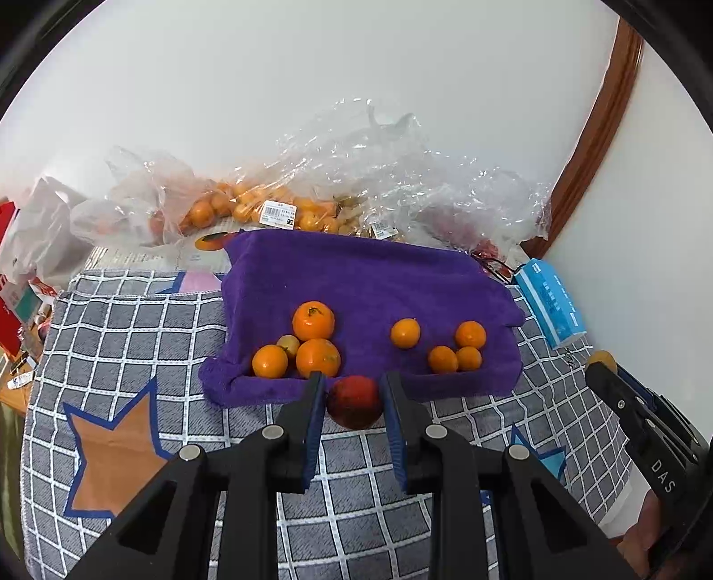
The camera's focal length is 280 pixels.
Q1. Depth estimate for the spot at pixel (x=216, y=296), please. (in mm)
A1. Depth: 290 mm.

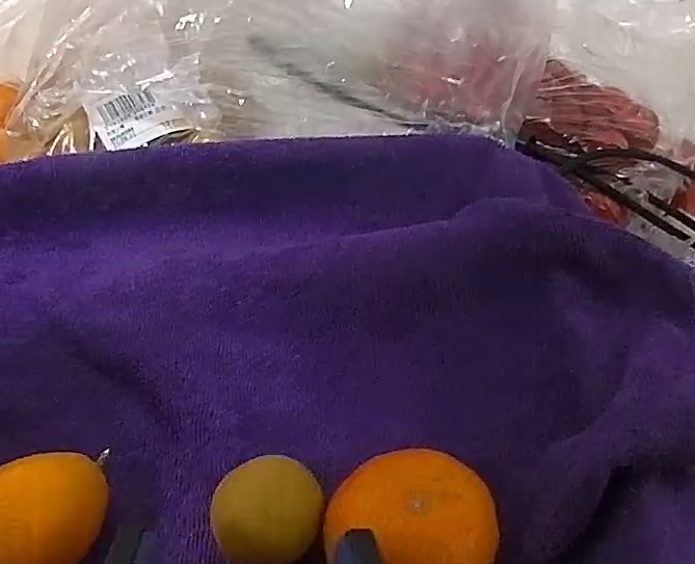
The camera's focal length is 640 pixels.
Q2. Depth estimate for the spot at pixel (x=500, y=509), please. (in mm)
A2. Depth: 148 mm.

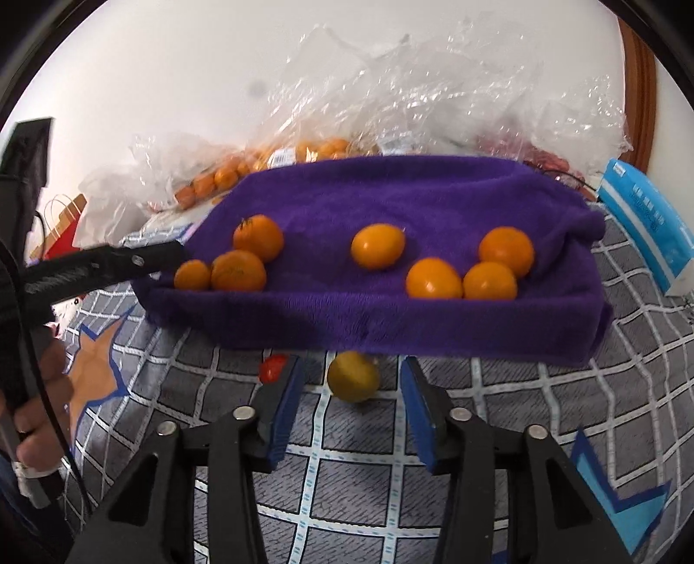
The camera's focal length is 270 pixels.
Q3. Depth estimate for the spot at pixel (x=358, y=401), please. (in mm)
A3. Depth: 130 mm.

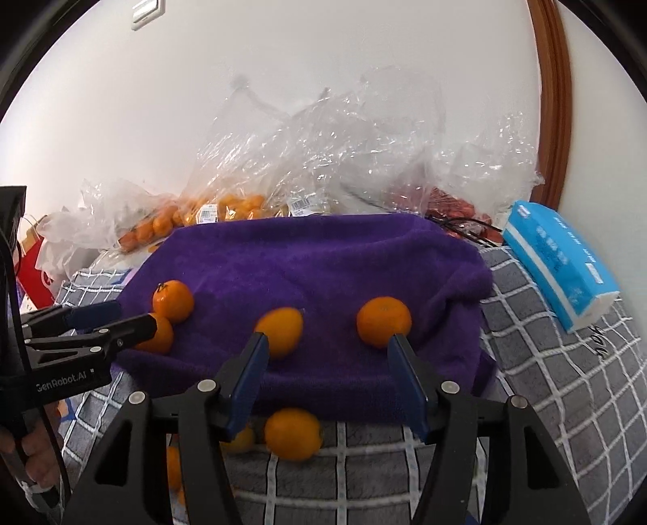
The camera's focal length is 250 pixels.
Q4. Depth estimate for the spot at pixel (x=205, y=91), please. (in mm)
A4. Depth: 314 mm.

